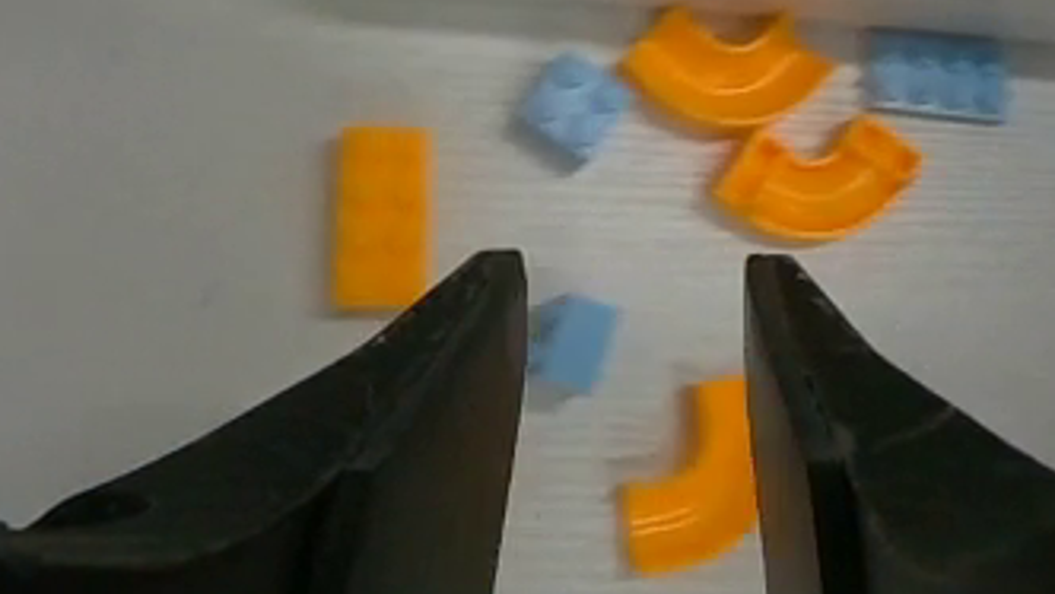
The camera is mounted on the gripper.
If the small orange brick at [386, 160] were shoved sideways into the orange curve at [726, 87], which side of the small orange brick at [386, 160] would take the hit, right or left, as the camera sees it?
right

Turned a quarter turn clockwise, would the orange curve sit above the small orange brick at [386, 160] in the picture?
no

